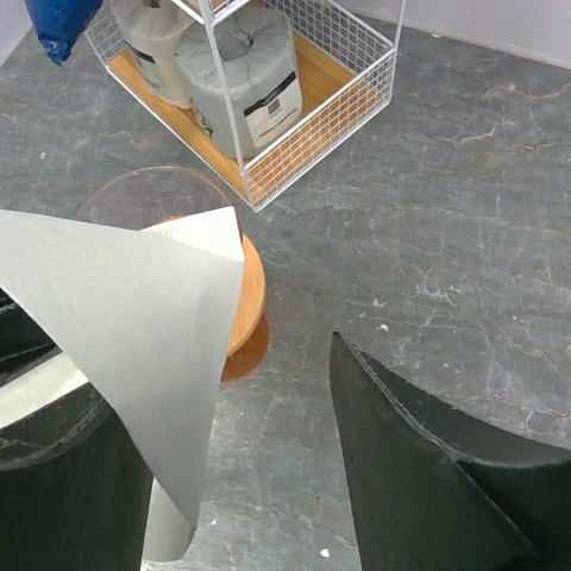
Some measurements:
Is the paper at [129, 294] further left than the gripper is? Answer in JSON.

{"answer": true}

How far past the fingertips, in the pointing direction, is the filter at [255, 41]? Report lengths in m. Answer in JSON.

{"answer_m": 0.393}

